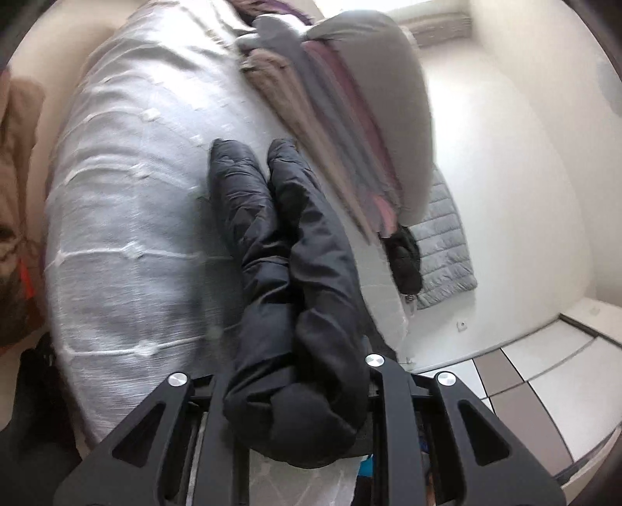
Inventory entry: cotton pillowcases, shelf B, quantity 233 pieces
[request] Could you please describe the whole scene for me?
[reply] This is a wide-angle, tilted view of a room with pale walls and a tiled floor. A large surface is draped in a shiny grey cover with a pattern of lines and small motifs, and folded textiles and a grey cushion are piled on it. In the foreground, a black padded item sits between the dark jaws of a gripper.
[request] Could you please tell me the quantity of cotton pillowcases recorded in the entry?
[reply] The recorded quantity is 233 pieces.
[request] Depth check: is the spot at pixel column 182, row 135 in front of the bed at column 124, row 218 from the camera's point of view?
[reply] No.
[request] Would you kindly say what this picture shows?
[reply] It shows a gripper's dark jaws around a black, puffy folded item, with a silvery-grey bedcover and a stack of textiles behind it.
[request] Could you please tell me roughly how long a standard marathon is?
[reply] About 42.2 kilometres.
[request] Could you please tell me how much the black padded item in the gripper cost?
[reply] Sorry, the photo can't show that.
